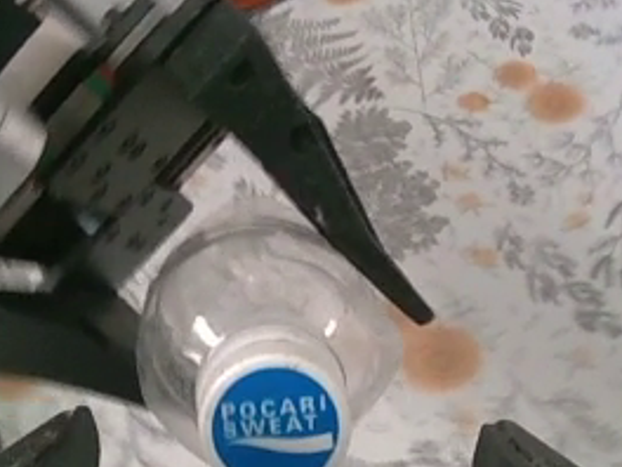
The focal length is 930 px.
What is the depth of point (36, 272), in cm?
25.6
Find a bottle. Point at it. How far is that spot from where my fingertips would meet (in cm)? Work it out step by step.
Where the fingertips would meet: at (283, 436), depth ≈ 14.9 cm
Bottle: at (267, 338), depth ≈ 18.7 cm
Forward = object depth − fingertip depth = 18.7 − 14.9 = 3.8 cm
Right of the fingertips ≈ -0.4 cm
Down from the fingertips ≈ -1.5 cm
Total distance = √(forward² + right² + down²) = √(3.8² + (-0.4)² + (-1.5)²) = 4.1 cm
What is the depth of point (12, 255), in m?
0.25
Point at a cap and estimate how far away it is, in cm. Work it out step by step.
Pixel: (272, 385)
Edge pixels: (199, 417), (345, 402)
Span in pixels = √((345 − 199)² + (417 − 402)²) = 147 px
True span ≈ 2.8 cm
Depth = focal length × true span ÷ span in pixels = 930 × 2.8 ÷ 147 = 17.7 cm
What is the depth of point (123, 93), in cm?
21.0
